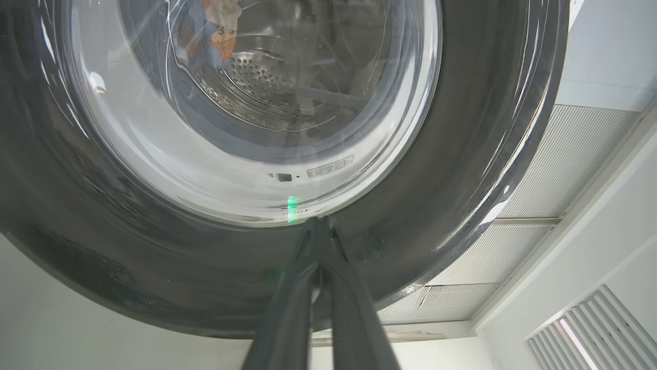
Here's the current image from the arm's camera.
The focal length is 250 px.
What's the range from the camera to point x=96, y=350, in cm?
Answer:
52.7 centimeters
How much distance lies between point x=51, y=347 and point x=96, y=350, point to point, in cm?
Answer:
12.3 centimeters
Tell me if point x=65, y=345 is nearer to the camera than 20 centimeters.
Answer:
no
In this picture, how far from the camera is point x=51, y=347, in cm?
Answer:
42.7 centimeters
